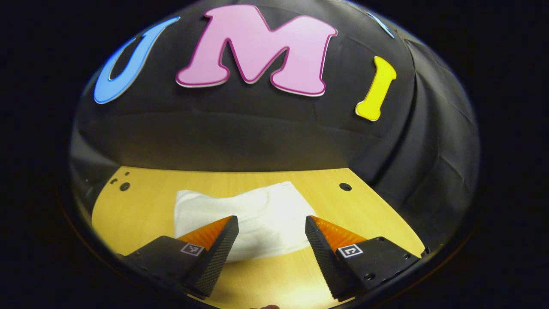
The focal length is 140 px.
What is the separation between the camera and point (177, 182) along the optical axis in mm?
360

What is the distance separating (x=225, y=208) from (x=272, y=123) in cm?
27.2

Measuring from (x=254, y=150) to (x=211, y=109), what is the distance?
0.606 ft

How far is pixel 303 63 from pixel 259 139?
9.96 inches

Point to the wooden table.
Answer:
(142,206)

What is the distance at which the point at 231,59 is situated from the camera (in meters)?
0.205

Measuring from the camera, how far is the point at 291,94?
0.297 meters

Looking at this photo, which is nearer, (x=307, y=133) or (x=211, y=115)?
(x=211, y=115)

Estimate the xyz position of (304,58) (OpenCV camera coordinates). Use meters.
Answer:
(0.070, -0.257, 0.230)

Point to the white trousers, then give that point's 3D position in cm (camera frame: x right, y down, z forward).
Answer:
[253, 214], at (-4.9, 15.6, 30.1)

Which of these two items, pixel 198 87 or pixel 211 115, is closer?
pixel 198 87

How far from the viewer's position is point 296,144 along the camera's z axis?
41.6cm

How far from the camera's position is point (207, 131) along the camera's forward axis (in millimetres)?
321

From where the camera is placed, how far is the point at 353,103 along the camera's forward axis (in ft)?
1.140

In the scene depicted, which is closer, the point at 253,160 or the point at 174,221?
the point at 174,221

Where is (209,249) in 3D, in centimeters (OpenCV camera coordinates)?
(-4.8, 7.8, 7.2)

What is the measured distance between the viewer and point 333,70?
0.263m

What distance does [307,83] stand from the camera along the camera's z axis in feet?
0.917

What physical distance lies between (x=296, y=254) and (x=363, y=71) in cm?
58.1
